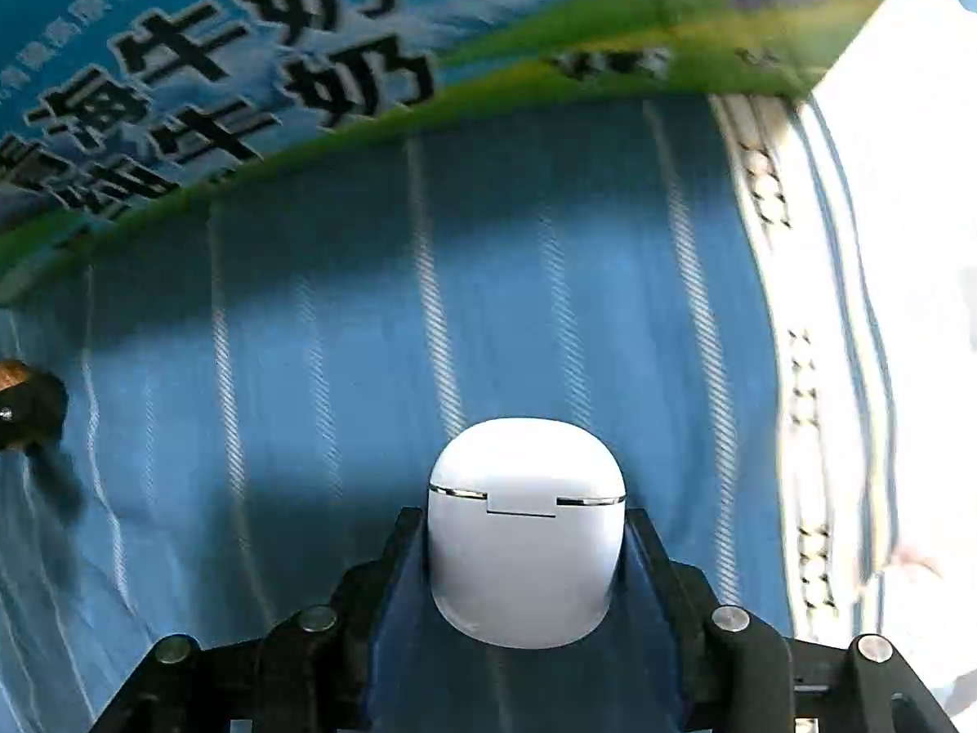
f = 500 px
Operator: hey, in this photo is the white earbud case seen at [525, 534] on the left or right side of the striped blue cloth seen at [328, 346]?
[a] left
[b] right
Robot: [b] right
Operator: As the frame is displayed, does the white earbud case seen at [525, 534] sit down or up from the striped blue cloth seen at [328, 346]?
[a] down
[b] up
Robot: [a] down
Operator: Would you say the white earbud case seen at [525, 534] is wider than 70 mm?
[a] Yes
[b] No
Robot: [b] No
